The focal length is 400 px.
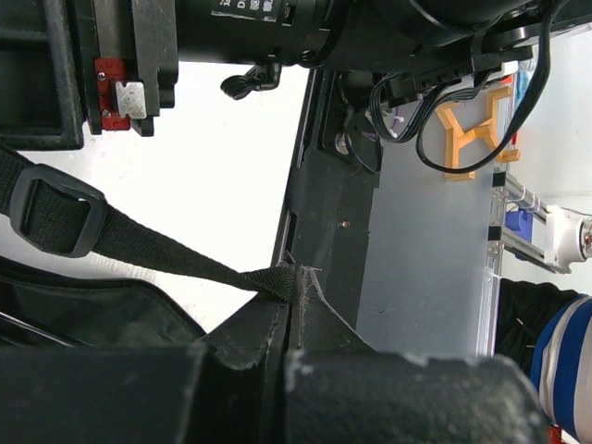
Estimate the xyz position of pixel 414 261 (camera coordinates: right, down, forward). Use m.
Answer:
(0.194, 0.064, 0.644)

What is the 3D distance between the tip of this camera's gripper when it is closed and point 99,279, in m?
0.253

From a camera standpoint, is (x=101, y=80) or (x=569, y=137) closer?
(x=101, y=80)

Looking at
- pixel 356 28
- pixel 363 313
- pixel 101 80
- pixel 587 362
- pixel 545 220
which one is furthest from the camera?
pixel 545 220

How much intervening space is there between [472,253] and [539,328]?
1.293 feet

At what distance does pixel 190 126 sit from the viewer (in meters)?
0.397

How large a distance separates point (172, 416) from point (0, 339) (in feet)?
1.114

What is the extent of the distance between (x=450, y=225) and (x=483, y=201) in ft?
0.495

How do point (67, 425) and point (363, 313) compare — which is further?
point (363, 313)

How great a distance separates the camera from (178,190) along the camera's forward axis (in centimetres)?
38.8

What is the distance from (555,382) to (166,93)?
1071mm

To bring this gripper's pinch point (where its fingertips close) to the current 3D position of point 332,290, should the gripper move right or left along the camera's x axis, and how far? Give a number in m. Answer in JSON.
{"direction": "right", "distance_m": 0.048}

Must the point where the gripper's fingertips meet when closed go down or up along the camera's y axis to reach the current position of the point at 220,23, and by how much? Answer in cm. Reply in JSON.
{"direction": "up", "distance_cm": 8.1}

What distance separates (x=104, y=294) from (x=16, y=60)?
278 mm

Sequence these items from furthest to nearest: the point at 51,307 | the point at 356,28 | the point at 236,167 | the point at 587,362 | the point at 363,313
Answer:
the point at 587,362, the point at 363,313, the point at 236,167, the point at 51,307, the point at 356,28

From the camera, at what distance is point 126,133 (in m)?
0.357

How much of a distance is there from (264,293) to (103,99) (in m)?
0.070

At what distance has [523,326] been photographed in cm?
98.5

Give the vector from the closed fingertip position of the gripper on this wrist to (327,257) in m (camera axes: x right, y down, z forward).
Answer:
(0.041, 0.027, 0.364)

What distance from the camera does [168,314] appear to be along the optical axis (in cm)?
37.5

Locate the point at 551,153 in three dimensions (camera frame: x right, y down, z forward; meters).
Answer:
(1.448, -0.390, 2.200)

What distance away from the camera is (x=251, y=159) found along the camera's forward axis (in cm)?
44.4

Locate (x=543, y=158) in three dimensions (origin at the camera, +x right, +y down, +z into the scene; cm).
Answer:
(141.1, -36.1, 221.9)

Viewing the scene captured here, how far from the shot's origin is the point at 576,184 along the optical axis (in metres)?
2.084

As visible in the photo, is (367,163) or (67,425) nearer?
(67,425)

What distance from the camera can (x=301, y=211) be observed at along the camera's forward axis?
0.488 m

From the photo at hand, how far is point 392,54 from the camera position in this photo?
16.2 cm
